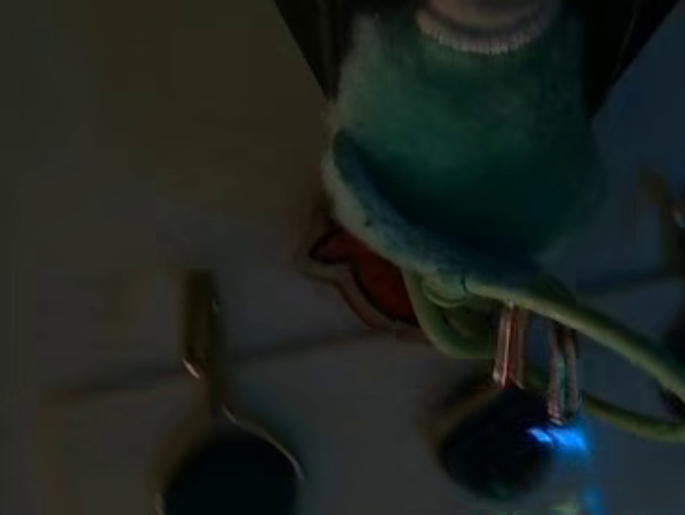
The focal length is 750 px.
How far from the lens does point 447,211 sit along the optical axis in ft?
0.25

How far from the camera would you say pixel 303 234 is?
0.382 feet

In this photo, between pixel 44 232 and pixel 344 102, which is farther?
pixel 44 232

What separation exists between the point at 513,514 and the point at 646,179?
61mm

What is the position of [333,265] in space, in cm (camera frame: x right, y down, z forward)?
(-0.1, 0.1, 11.7)

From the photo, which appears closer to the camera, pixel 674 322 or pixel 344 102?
pixel 344 102

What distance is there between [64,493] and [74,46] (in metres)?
0.07

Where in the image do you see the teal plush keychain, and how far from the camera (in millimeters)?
(483, 128), 70 millimeters

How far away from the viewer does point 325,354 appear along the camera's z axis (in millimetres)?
116

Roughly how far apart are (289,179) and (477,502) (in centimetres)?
6.0

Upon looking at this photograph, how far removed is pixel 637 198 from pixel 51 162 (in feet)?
0.31

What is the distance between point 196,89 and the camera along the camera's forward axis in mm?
114

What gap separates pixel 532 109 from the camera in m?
0.07

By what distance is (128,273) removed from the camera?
0.365 feet

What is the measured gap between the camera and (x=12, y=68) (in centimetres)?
11.0

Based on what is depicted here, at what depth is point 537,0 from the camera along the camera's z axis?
64 millimetres

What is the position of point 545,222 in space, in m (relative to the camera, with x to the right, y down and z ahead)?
(0.022, -0.004, 0.080)
